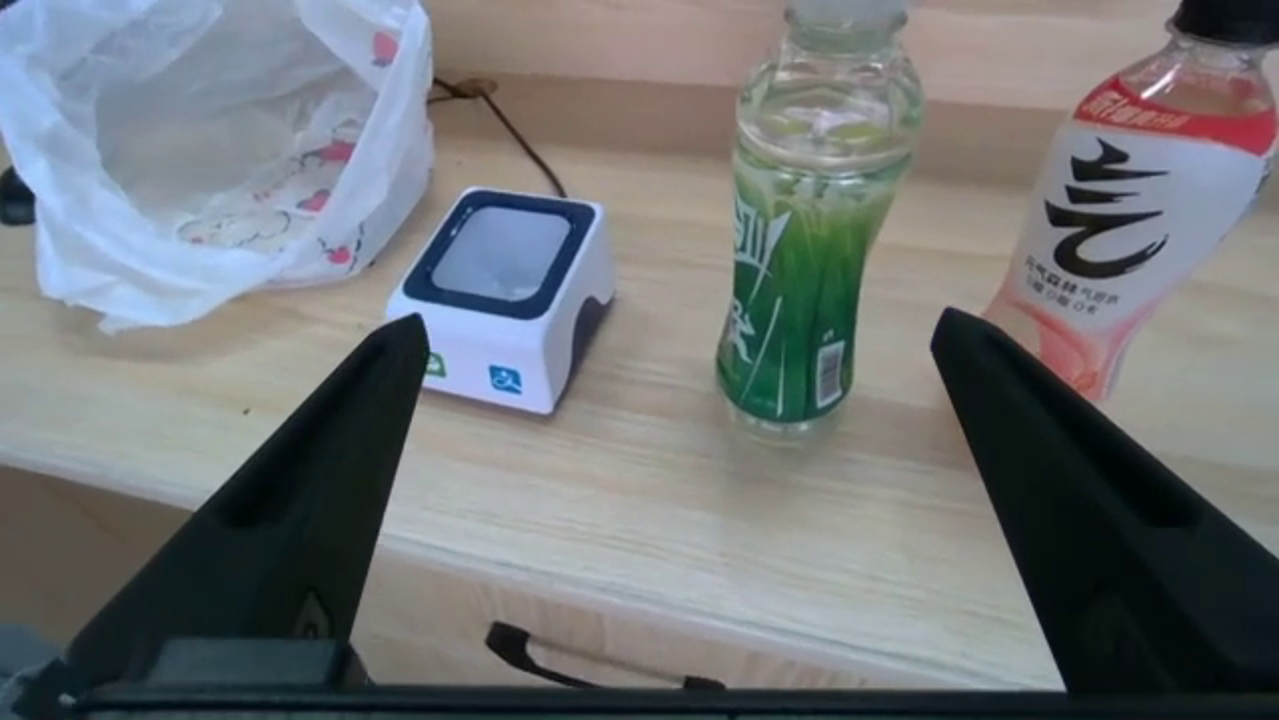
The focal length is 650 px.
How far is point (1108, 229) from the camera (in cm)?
23.5
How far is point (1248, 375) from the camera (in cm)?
38.0
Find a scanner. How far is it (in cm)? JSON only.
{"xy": [500, 291], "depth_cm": 36.7}
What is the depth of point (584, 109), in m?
0.637
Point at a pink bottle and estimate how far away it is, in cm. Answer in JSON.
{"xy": [1120, 199], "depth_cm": 22.7}
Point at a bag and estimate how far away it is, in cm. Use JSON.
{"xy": [202, 141], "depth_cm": 61.8}
